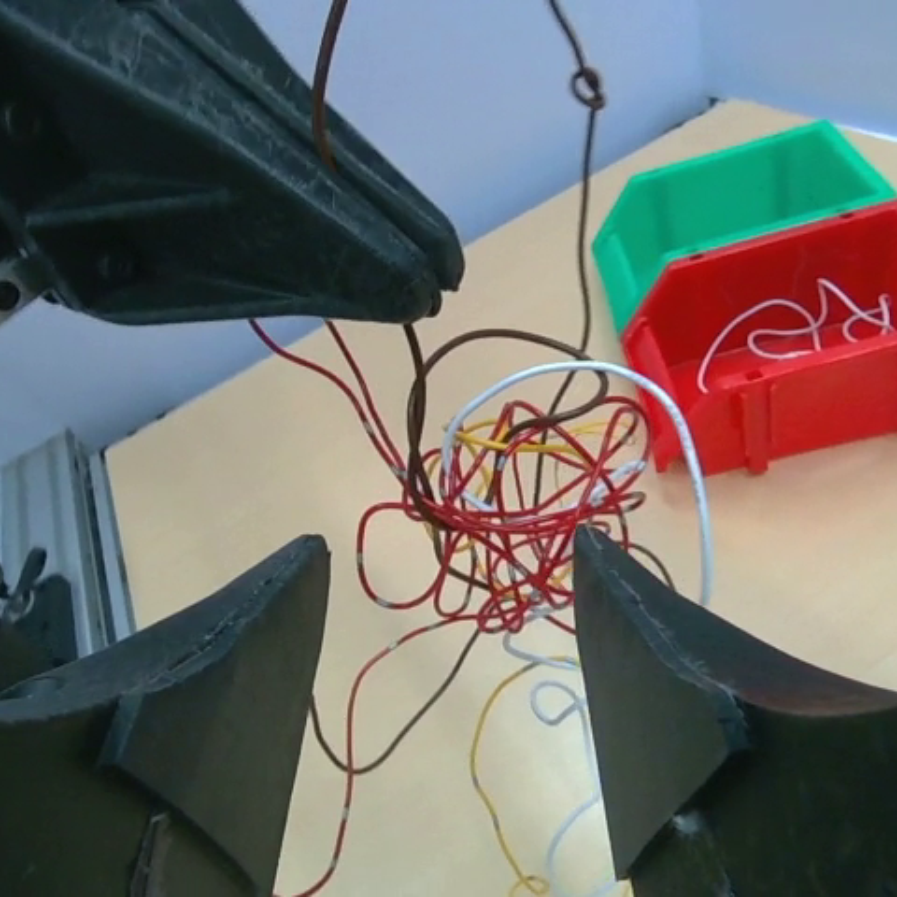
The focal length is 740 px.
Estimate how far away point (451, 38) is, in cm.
64.6
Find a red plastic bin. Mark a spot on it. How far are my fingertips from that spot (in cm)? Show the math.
Where the fingertips would meet: at (448, 549), depth ≈ 14.9 cm
Red plastic bin: at (896, 382), depth ≈ 38.0 cm
Ahead = object depth - fingertip depth = 38.0 - 14.9 = 23.1 cm
Right of the fingertips ≈ 22.4 cm
Down from the fingertips ≈ -5.7 cm
Total distance = sqrt(ahead^2 + right^2 + down^2) = sqrt(23.1^2 + 22.4^2 + (-5.7)^2) = 32.7 cm
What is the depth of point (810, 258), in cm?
44.6
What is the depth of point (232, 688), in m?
0.090
